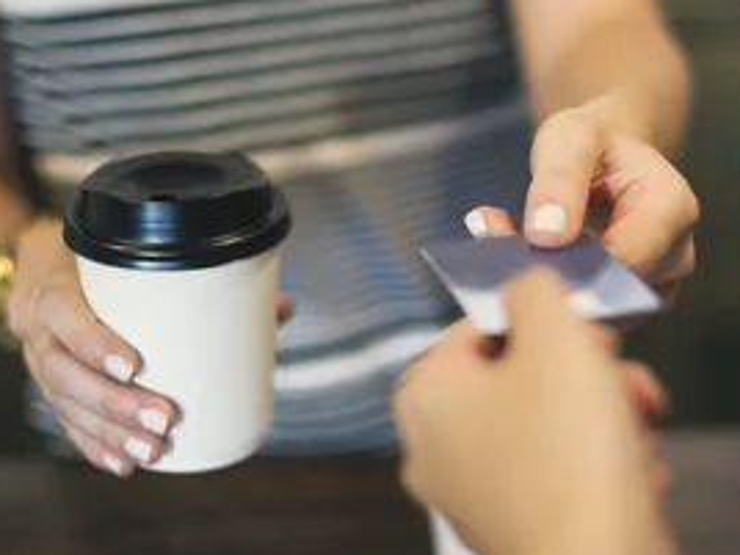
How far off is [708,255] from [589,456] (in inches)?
55.7

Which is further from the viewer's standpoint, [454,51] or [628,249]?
[454,51]

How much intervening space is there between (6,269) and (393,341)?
0.93ft

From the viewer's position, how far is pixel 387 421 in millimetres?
1280

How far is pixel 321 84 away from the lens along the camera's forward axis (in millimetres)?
1238

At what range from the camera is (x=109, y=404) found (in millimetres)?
881

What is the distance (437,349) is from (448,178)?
22.3 inches

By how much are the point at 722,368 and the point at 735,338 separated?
0.03 meters

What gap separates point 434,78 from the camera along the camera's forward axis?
1254 millimetres

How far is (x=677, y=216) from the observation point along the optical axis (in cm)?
85

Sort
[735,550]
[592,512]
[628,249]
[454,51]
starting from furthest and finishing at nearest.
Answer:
[454,51], [735,550], [628,249], [592,512]

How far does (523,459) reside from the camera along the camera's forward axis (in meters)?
0.62

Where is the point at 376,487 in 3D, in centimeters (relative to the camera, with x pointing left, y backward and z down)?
(0, -111, 11)

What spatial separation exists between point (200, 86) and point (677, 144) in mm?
286

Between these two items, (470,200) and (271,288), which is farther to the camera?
(470,200)

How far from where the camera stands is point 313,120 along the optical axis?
1246mm

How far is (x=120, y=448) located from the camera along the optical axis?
892mm

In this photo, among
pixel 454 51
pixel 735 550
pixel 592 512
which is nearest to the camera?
pixel 592 512

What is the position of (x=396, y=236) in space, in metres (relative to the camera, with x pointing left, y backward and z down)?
(-0.02, -1.26, -0.02)

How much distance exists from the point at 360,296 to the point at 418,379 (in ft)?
1.88

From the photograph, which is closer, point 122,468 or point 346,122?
point 122,468

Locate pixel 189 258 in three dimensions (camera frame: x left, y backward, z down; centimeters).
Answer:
(7, -82, -1)

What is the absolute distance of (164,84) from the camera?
4.02ft
